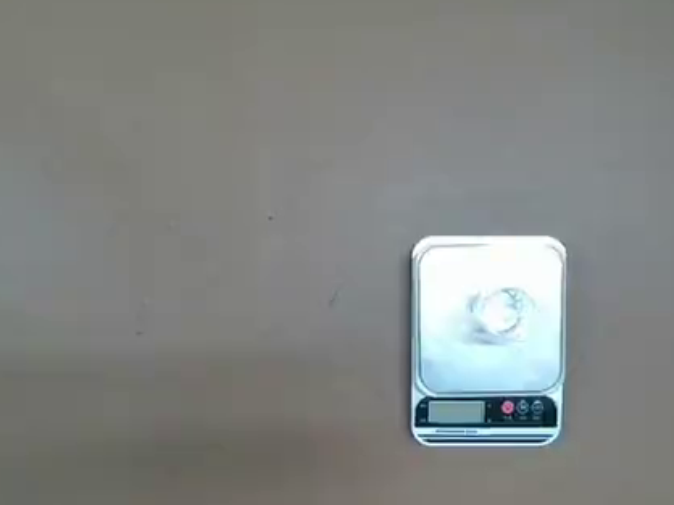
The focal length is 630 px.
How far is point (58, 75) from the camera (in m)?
0.597
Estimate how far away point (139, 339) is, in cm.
62.4
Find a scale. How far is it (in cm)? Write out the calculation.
Location: (487, 294)
Opposite edges: (488, 237), (488, 444)
Span in the image = 444 - 237 = 207 px
Actual span: about 20.0 cm
Distance from the camera = focal length * actual span / span in the image = 630 * 20.0 / 207 = 60.9 cm
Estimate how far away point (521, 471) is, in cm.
63.4
